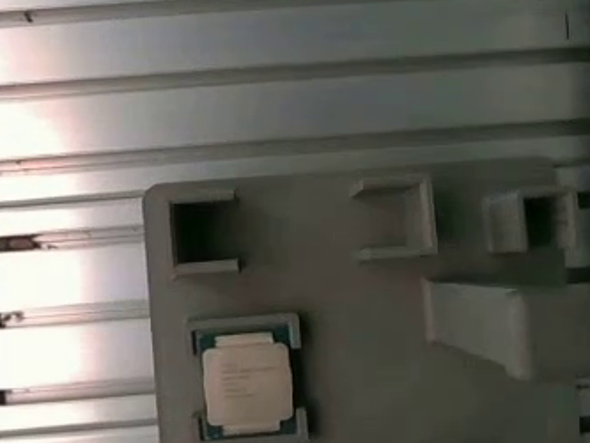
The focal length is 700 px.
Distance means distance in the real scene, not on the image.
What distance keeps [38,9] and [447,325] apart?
0.27 meters

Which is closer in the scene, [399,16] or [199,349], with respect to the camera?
[199,349]

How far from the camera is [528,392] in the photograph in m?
0.37

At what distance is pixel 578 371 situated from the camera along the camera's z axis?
0.23 m

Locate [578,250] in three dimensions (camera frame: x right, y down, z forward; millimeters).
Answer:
(151, 16, 380)

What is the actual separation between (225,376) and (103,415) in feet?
0.24

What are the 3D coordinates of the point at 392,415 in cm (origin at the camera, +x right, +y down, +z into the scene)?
(5.0, 10.0, 36.3)

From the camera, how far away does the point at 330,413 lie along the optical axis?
361 millimetres

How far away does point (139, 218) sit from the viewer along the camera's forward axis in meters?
0.36

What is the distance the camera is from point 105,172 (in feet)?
1.20

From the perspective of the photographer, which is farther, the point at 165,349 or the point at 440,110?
the point at 440,110

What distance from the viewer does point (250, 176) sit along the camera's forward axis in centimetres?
36.9

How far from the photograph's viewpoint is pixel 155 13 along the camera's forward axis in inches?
14.62

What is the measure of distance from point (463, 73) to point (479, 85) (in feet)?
0.04

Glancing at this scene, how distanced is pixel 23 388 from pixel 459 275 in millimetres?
235

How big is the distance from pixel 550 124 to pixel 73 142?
0.836ft

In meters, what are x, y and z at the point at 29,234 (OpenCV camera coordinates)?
(-0.140, 0.007, 0.362)

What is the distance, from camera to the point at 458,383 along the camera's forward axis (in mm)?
367

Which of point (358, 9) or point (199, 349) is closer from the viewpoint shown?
point (199, 349)

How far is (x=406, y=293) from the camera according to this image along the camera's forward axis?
1.202 feet

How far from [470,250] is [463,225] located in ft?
0.04
